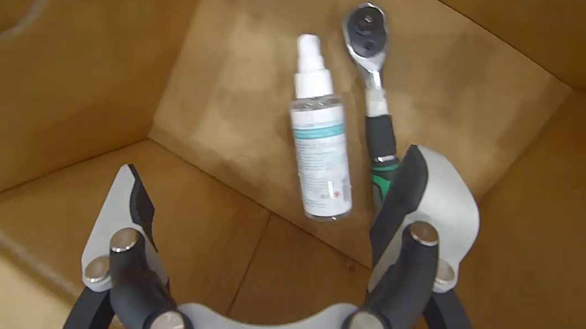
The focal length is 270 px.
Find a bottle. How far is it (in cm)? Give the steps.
Position in the image: (316, 110)
Edges: (309, 34), (327, 220)
Size in pixels = sqrt((327 - 309)^2 + (220 - 34)^2) = 187 px
True size: about 14.5 cm
Depth = focal length * true size / size in pixels = 270 * 14.5 / 187 = 20.9 cm
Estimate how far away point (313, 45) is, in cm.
19.6
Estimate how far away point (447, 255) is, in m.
0.078
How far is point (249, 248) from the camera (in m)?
0.212
